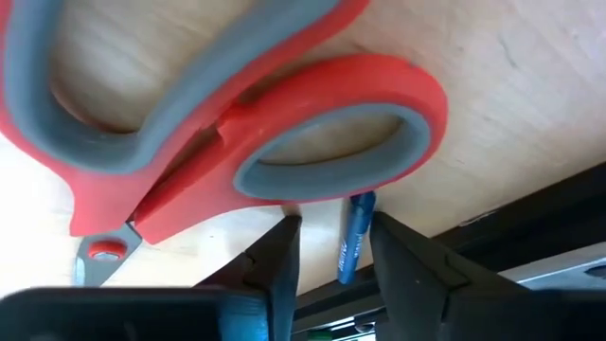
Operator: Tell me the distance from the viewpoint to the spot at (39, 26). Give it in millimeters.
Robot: The camera is 39 mm from the spot at (39, 26).
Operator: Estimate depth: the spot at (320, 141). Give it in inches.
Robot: It's roughly 2.5 in from the lens.
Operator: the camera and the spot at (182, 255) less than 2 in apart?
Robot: no
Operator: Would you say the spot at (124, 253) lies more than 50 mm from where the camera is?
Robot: yes
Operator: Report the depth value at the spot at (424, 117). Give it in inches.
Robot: Roughly 2.3 in.
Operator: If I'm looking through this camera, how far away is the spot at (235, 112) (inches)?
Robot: I'd estimate 2.1 in.
